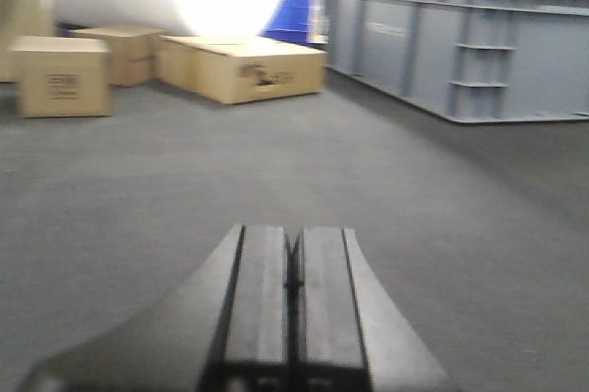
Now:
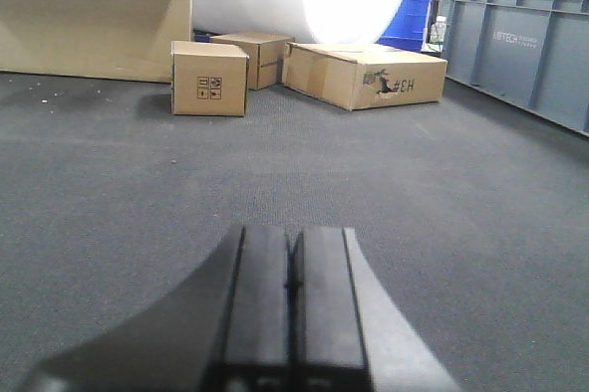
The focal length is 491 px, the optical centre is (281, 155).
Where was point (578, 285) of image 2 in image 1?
[424, 268]
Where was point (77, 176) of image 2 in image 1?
out of view
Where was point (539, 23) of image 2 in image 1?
[405, 13]
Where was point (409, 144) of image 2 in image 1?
[282, 137]
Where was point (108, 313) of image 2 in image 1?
out of view
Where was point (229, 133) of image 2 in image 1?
[86, 136]
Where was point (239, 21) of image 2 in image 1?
[109, 14]
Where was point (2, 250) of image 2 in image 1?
out of view
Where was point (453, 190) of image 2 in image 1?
[318, 181]
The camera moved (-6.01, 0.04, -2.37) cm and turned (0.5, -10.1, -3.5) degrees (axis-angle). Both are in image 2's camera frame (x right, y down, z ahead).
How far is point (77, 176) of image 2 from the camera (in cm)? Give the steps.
Match in image 1: out of view, so can't triangulate
Depth ≈ 51.3 cm
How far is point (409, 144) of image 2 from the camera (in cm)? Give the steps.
Match in image 1: (282, 137)
Lens distortion: small
Corrected for the turn = (282, 137) rotated by (-0.5, 10.1, 3.5) degrees = (370, 144)
Disparity in x = 370 - 409 = -39 px
Pixels from centre = 370 - 281 = 89 px
Depth = (focal length * move right - pixels from centre * move ahead) / disparity = (491 * (-6.01) - 89 * (-2.37)) / (-39) = (-2950.91 - (-210.93)) / (-39) = -2739.98 / (-39) = 70.3 cm
